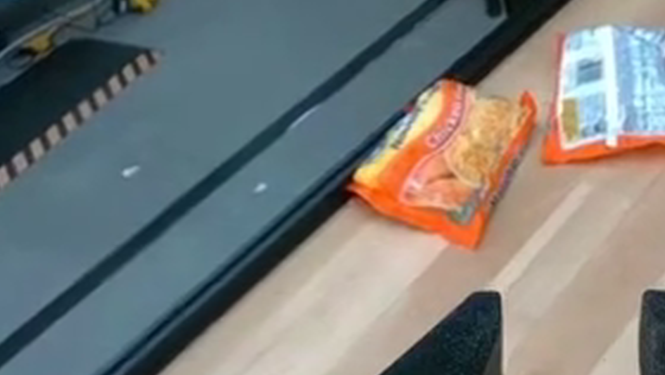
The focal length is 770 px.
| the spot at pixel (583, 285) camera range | 47.0 centimeters |
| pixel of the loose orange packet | (450, 157) |
